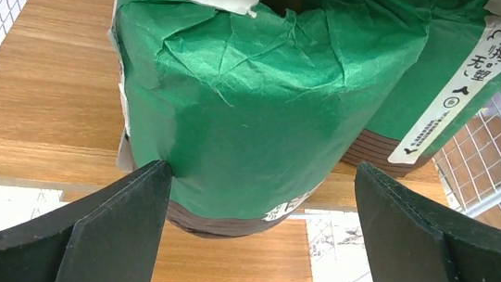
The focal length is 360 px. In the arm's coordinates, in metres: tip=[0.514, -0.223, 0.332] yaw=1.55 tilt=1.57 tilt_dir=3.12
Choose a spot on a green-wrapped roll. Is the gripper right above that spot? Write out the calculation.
Green-wrapped roll: pixel (256, 76)
Going straight down, the gripper lands at: (261, 172)
Offset right in the picture ≈ -0.018 m
Offset up in the picture ≈ -0.003 m
Picture right, in the arm's axes = (cos(yaw), sin(yaw)) = (cos(1.55), sin(1.55)) = (0.021, 1.000)
Picture up, in the arm's axes = (-sin(yaw), cos(yaw)) = (-1.000, 0.021)
Move = offset right × picture right + offset up × picture up = -0.018 × (0.021, 1.000) + (-0.003) × (-1.000, 0.021) = (0.003, -0.018) m
Target = tip + move = (0.514, -0.223) + (0.003, -0.018) = (0.517, -0.241) m
Distance to move = √(0.003² + (-0.018)²) = 0.018 m
Lined up (within 0.02 m)? 0.018 < 0.02, so yes
